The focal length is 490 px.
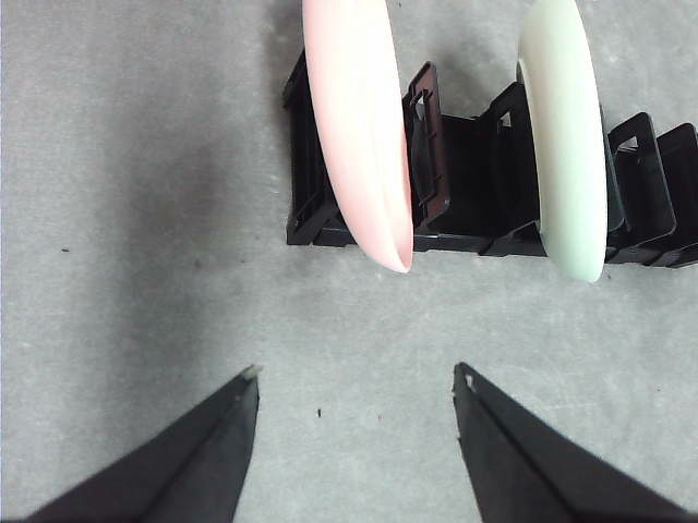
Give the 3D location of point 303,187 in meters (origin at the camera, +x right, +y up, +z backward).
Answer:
(-0.035, 0.049, -0.327)

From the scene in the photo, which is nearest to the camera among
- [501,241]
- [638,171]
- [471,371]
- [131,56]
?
[471,371]

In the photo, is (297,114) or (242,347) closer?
(242,347)

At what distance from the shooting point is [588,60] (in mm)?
271

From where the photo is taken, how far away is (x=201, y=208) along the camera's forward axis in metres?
0.328

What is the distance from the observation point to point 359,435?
0.328 m

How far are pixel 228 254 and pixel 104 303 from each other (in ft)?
0.256

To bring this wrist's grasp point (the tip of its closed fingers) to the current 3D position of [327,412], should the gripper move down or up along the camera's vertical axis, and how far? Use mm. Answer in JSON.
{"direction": "down", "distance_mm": 69}

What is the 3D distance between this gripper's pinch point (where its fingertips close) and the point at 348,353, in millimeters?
220

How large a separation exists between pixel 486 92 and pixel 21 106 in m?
0.367

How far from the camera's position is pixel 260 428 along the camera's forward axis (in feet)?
1.000

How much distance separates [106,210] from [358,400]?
20.0 centimetres

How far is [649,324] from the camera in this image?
458 millimetres

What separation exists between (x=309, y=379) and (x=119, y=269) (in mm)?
135

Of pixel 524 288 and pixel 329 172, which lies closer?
pixel 329 172

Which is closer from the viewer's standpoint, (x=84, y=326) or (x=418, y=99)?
(x=84, y=326)

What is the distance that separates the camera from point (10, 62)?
30.5 centimetres

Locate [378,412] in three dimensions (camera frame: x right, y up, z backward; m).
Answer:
(0.015, -0.102, -0.337)

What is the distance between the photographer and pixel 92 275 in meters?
0.292

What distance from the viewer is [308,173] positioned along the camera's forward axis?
31.3cm

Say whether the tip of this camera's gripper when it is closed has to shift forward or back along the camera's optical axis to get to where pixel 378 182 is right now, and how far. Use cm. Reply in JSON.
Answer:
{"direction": "forward", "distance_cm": 9.9}

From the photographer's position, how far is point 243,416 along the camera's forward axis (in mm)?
107

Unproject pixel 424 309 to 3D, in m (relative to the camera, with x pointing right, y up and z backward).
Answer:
(0.051, -0.036, -0.372)

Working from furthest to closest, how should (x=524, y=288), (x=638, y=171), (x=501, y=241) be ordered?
(x=638, y=171) → (x=524, y=288) → (x=501, y=241)

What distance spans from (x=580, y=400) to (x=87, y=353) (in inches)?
14.11

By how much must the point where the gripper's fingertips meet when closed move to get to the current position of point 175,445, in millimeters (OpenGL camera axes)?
(-33, -2, 37)

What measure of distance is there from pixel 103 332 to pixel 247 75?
0.207m
